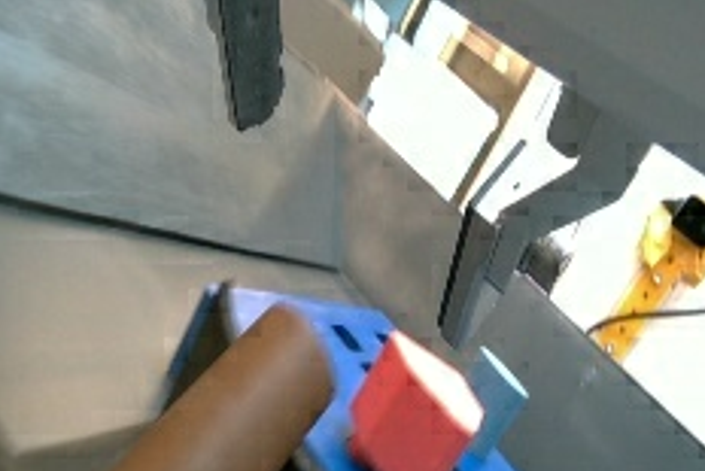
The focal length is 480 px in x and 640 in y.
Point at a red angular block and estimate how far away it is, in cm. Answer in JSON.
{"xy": [414, 414], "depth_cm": 22.2}
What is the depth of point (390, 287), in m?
0.634
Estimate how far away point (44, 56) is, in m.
0.319
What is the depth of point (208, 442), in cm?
15.6
